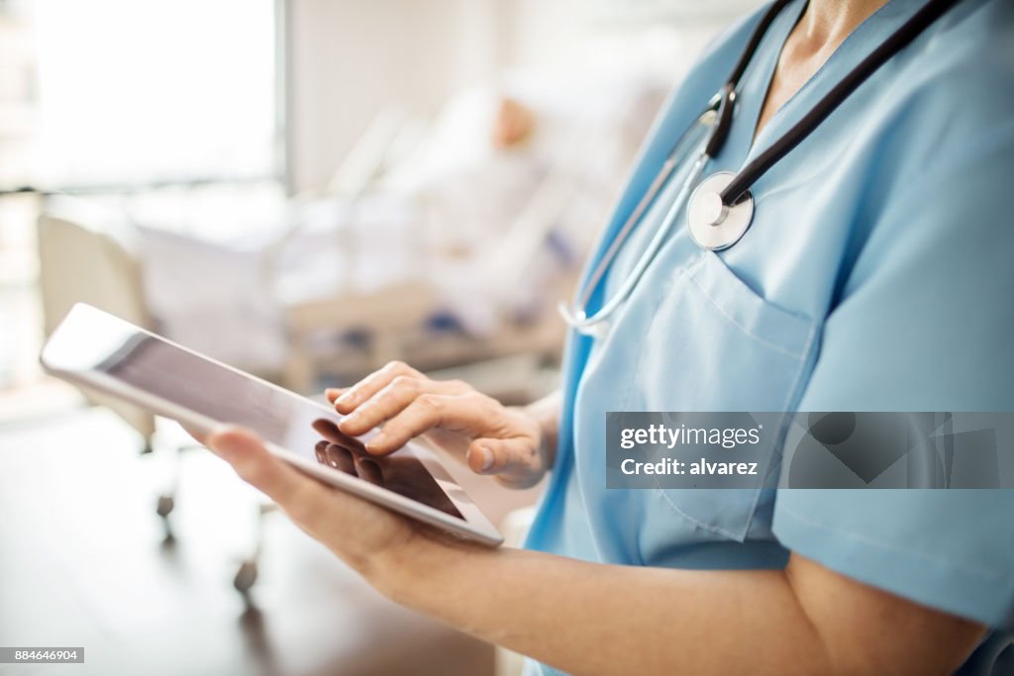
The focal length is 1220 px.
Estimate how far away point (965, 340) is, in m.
0.51
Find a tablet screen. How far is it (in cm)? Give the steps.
Pixel: (252, 408)
Endpoints: (78, 332), (461, 517)
Size in the image = √((461 − 78)² + (517 − 332)²) = 425 px
Real size ≈ 20.3 cm
Depth = focal length × real size / size in the image = 1220 × 20.3 / 425 = 58.3 cm
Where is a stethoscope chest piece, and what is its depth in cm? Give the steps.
Pixel: (717, 214)
Endpoints: (716, 250), (719, 171)
Size in the image = √((719 − 716)² + (250 − 171)²) = 79 px
Real size ≈ 4.1 cm
Depth = focal length × real size / size in the image = 1220 × 4.1 / 79 = 63.3 cm
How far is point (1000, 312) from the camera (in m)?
0.51
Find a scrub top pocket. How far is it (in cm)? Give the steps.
Pixel: (717, 377)
Endpoints: (699, 535), (720, 258)
Size in the image = √((720 − 699)² + (535 − 258)²) = 278 px
Real size ≈ 14.1 cm
Depth = focal length × real size / size in the image = 1220 × 14.1 / 278 = 61.9 cm
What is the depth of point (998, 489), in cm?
52.5
